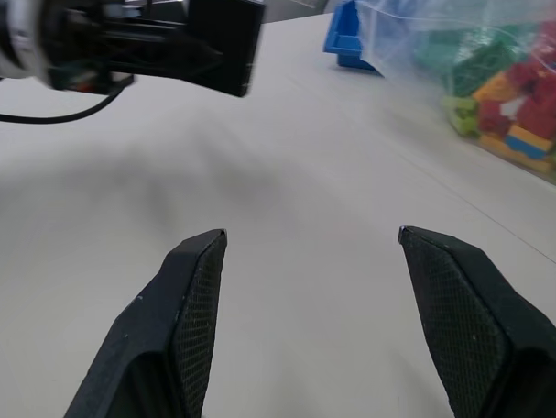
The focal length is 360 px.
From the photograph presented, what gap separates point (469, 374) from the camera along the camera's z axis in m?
0.067

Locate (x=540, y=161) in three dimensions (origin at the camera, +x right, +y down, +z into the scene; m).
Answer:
(0.276, -0.050, 0.375)

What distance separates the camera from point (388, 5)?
0.410m

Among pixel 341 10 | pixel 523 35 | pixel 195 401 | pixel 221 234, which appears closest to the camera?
pixel 195 401

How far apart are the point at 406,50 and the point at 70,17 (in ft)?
1.175

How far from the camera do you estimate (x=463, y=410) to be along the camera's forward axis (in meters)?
0.069

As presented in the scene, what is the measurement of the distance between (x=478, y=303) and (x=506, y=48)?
394 millimetres

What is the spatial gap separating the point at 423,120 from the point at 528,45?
5.30 inches

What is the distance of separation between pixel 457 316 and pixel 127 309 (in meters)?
0.063

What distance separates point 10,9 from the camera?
0.208 metres

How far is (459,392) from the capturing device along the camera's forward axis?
0.070m

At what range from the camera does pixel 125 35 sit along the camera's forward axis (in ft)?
0.722

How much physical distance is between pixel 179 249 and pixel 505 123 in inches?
16.50

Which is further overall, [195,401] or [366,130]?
[366,130]

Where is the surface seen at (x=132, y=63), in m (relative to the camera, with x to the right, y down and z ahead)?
(-0.093, -0.093, 0.228)

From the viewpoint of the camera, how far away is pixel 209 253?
8.1 centimetres

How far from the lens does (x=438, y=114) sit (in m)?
0.451

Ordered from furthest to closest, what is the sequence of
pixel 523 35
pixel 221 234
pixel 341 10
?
pixel 341 10 > pixel 523 35 > pixel 221 234

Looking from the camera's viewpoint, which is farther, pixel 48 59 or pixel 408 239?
pixel 48 59

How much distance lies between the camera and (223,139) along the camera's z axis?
1.311ft

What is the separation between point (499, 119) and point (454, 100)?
0.053m

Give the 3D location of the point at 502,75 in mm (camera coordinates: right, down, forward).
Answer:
(233, -139, 371)

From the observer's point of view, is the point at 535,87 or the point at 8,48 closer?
the point at 8,48
